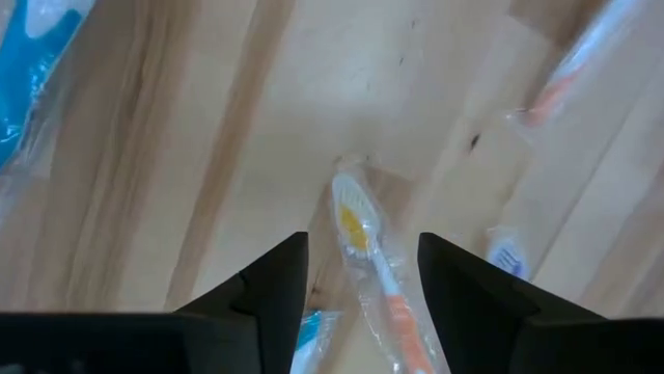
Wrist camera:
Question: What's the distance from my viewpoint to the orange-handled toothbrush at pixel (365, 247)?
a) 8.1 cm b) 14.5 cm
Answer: b) 14.5 cm

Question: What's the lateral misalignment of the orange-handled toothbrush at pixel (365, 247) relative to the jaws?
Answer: Right by 0.4 cm

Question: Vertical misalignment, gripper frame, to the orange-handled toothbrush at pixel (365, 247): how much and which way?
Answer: Down by 1.9 cm

